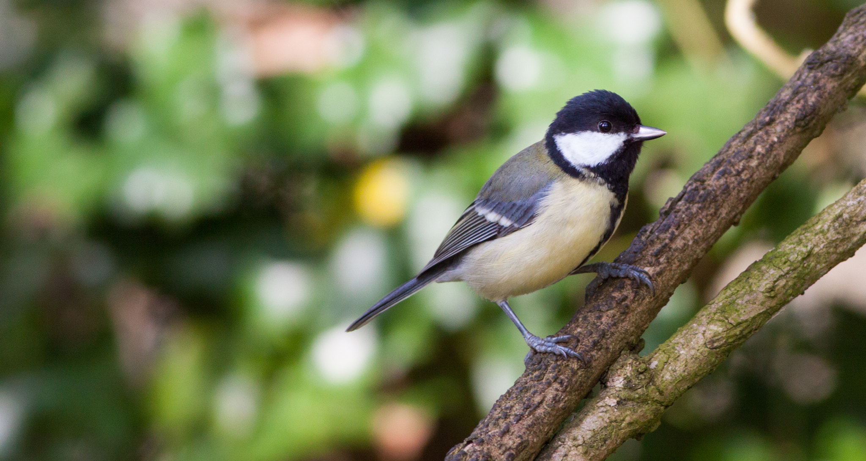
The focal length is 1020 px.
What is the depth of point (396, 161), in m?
0.41
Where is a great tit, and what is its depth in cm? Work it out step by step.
Position in the image: (544, 212)
Endpoints: (352, 329), (637, 116)
Size in the image = √((637 − 352)² + (329 − 116)²) = 356 px
Physical size ≈ 12.6 cm
Distance = focal length × physical size ÷ size in the image = 1020 × 12.6 ÷ 356 = 36.1 cm
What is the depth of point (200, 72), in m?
0.41
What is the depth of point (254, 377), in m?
0.41
